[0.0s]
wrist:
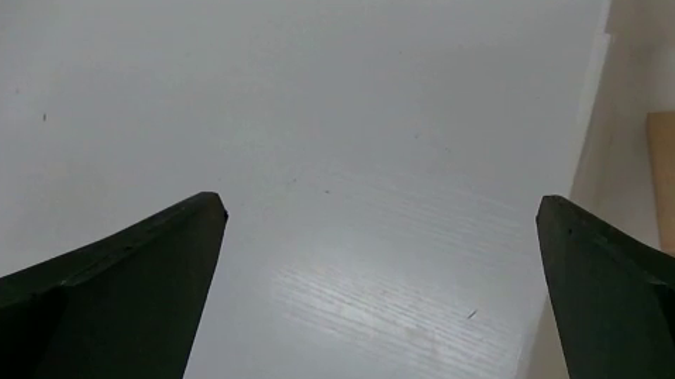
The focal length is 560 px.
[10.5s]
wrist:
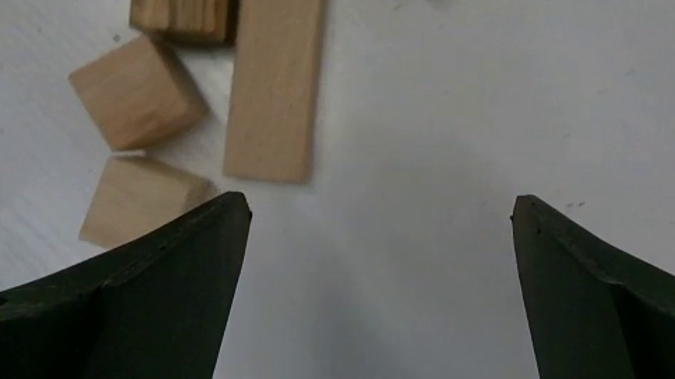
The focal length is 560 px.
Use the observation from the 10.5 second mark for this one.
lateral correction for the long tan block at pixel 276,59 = left
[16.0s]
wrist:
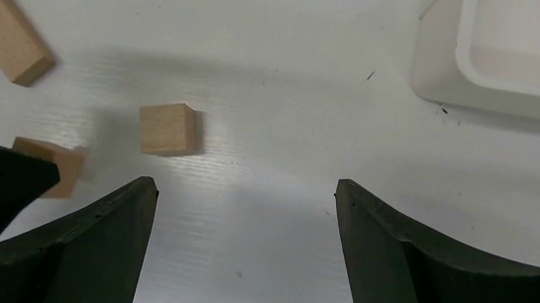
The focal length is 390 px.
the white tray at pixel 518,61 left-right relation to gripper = right
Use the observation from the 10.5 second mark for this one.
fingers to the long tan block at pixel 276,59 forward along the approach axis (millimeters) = 73
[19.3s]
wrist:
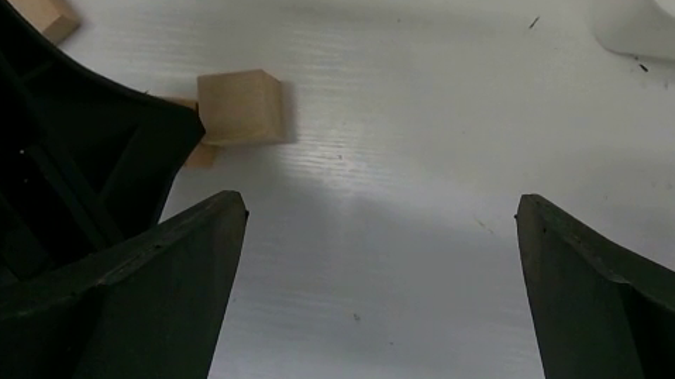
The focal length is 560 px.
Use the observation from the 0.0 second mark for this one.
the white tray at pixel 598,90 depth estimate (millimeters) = 293
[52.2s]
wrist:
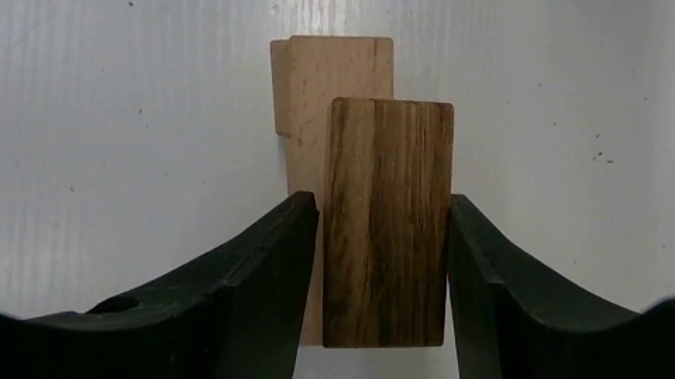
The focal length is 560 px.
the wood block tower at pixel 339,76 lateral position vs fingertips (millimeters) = 12 left
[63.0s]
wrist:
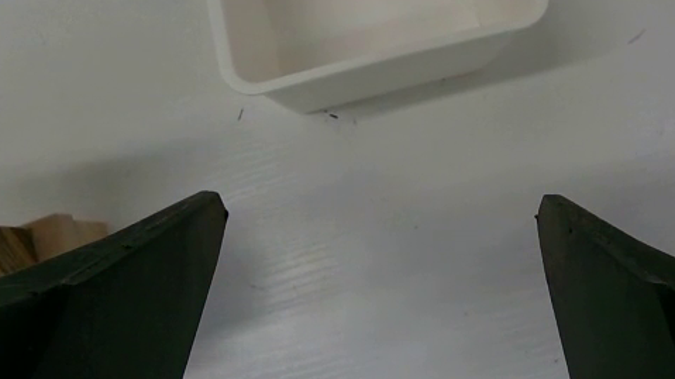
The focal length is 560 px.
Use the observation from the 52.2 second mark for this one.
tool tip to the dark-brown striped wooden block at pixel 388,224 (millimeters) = 19
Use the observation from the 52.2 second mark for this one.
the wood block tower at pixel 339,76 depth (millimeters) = 158
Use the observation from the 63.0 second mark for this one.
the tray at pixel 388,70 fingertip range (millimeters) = 121
